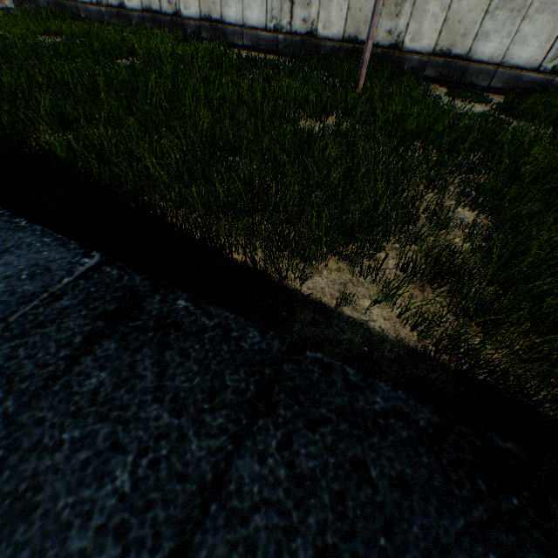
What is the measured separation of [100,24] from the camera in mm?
14391

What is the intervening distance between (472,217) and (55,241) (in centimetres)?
623

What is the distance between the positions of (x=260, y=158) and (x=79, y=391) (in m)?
5.28

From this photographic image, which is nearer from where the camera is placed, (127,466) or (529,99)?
(127,466)

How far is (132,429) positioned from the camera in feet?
6.01

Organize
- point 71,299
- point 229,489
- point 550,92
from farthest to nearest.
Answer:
point 550,92, point 71,299, point 229,489

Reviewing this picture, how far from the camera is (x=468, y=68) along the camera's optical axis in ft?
35.3

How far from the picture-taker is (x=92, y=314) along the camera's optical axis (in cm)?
240

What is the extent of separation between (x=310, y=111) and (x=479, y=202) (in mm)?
5064

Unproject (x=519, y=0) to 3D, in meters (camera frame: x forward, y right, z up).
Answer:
(9.23, 7.95, 9.22)

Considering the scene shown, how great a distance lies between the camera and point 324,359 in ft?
7.37

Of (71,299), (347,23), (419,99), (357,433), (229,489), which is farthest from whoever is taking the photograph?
(347,23)

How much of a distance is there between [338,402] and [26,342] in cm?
246

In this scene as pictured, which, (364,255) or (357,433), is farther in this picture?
(364,255)

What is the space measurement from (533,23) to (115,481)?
15.7 metres

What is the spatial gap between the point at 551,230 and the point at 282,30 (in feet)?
45.9

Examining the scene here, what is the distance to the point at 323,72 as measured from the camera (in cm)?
1152

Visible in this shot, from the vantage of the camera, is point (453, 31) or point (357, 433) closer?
point (357, 433)

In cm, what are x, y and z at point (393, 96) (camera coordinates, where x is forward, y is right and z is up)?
(840, 345, 550)

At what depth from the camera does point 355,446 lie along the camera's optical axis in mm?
1842

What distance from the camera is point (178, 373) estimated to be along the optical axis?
2.10m

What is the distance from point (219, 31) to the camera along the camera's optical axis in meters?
13.7

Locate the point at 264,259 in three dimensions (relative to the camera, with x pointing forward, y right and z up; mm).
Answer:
(3590, -185, 252)
